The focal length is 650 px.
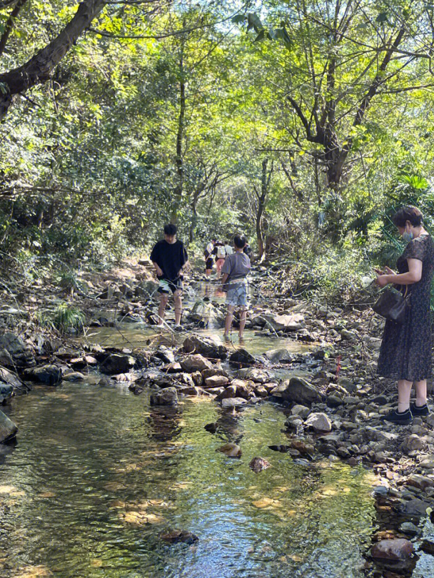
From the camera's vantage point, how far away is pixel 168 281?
38.8 ft

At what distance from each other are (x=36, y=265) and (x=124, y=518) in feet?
32.4

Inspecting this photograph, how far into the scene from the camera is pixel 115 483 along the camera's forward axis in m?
5.01

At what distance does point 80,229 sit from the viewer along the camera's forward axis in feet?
51.7

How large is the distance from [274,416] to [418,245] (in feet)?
8.20

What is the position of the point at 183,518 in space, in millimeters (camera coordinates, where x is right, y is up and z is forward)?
(-236, -1591, 4401)

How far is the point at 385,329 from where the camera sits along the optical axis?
6.51 meters

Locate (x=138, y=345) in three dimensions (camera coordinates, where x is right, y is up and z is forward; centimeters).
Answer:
(-130, -95, 1067)

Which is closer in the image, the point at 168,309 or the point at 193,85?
the point at 168,309

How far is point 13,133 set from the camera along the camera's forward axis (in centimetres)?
1024

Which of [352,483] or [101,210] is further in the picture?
[101,210]

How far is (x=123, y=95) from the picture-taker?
1575cm

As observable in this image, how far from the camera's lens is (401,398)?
256 inches

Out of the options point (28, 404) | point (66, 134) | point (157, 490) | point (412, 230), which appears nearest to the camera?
point (157, 490)

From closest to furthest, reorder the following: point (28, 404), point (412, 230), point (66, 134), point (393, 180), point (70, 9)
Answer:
point (412, 230), point (28, 404), point (70, 9), point (66, 134), point (393, 180)

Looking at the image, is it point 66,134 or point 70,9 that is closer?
point 70,9

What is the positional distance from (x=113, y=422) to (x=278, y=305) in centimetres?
1091

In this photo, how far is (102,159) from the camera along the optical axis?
1398 centimetres

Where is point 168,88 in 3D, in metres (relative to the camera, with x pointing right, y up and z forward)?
(-1.34, 5.42, 18.01)

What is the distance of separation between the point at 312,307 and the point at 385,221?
9.88ft

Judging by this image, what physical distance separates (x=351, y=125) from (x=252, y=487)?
1789 cm

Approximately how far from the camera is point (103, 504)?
4.59 m

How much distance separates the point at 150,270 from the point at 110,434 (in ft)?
49.5
